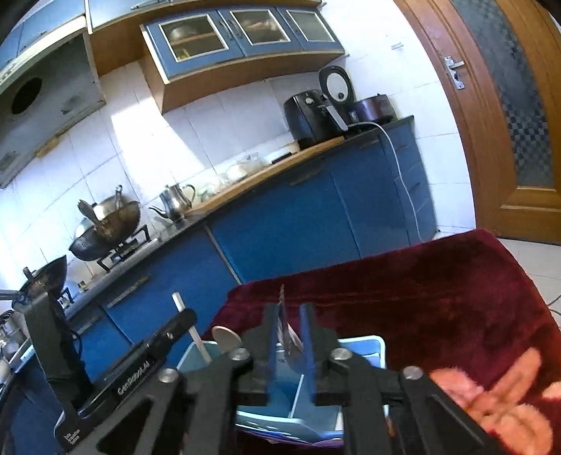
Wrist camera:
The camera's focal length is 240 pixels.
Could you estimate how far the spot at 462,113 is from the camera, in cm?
81.4 cm.
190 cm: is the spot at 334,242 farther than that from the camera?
No.
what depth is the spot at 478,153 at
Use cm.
85.1 cm.
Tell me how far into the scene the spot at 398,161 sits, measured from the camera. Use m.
1.046 m.
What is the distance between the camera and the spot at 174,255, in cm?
57.3 cm.
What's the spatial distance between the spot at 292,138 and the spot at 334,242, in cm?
76.4 cm.
